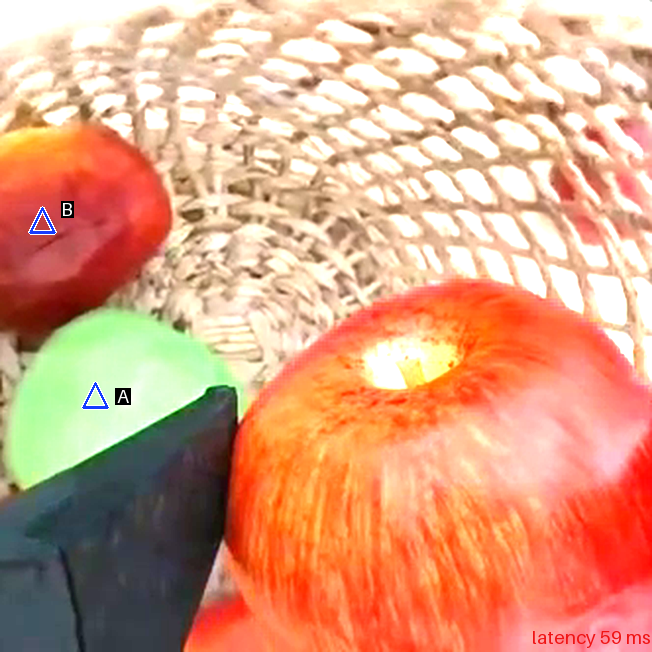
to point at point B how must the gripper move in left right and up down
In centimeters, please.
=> 13.7 cm to the left and 0.4 cm up in the tool frame.
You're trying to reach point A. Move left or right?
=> I'd say left.
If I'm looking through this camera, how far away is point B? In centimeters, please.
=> Estimated at 22.6 cm.
